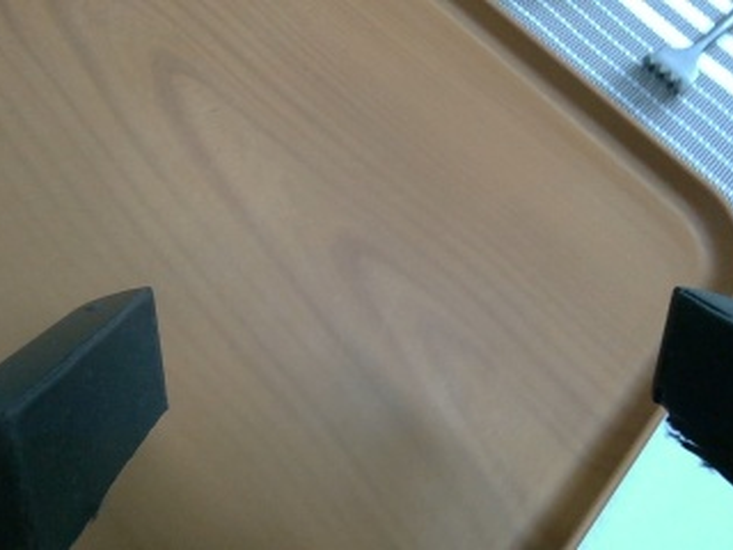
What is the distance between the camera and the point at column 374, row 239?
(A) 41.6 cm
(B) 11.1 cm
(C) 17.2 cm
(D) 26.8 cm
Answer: C
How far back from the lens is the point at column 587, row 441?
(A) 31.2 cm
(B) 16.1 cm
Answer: B
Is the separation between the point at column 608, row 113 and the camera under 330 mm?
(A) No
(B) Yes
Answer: B
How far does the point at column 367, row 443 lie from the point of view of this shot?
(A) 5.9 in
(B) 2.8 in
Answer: A
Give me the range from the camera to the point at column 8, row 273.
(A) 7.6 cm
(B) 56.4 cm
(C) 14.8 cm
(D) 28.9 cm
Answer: C
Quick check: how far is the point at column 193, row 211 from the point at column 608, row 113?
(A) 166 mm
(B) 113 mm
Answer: A
